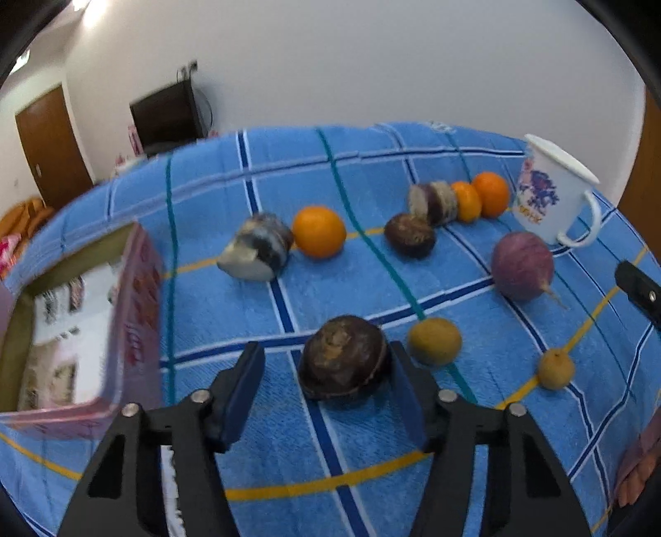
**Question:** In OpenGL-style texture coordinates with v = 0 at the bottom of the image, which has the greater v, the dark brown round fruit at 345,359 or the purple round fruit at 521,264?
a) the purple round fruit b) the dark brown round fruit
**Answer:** a) the purple round fruit

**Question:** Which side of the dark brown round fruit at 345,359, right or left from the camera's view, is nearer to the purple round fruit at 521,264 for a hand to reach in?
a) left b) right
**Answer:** b) right

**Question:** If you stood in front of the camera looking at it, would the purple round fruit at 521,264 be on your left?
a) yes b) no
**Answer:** a) yes

